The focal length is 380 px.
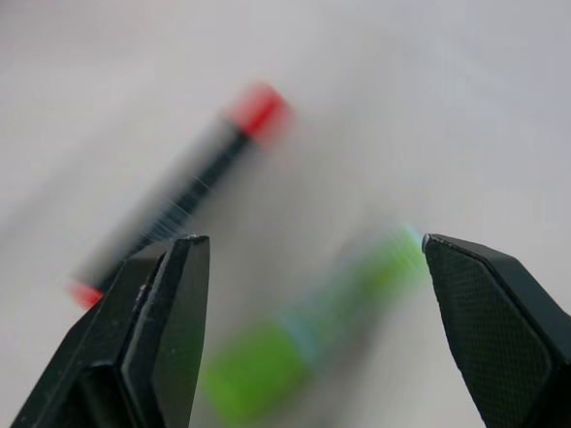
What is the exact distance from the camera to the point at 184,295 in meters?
0.073

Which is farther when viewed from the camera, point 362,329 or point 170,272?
point 362,329

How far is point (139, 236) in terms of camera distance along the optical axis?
5.42 inches

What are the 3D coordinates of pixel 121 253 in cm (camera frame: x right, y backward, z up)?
(-5.9, -13.5, -1.4)

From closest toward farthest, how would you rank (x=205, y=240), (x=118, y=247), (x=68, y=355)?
(x=68, y=355)
(x=205, y=240)
(x=118, y=247)

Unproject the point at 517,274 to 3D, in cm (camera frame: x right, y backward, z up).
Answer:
(4.4, -7.3, -1.1)

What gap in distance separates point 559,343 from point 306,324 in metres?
0.090

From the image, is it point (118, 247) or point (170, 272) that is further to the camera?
point (118, 247)

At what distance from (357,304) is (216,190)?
7.1 cm

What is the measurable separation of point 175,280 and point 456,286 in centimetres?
6.1

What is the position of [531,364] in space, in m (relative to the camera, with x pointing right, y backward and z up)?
(0.039, -0.062, -0.024)

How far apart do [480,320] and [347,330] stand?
0.236ft

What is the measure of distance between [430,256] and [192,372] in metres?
0.065

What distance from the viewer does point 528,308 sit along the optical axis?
65mm

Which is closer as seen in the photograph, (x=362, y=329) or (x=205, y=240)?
(x=205, y=240)

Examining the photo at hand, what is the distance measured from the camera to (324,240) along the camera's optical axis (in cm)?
15.6

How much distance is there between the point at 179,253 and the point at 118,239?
0.073 meters

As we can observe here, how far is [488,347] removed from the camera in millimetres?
73

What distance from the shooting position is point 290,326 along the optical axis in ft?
0.453

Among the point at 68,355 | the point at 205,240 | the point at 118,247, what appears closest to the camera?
the point at 68,355

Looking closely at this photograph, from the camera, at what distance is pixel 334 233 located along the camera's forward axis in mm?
159

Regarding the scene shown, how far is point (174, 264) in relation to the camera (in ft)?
0.239

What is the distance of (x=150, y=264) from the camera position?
0.235 feet
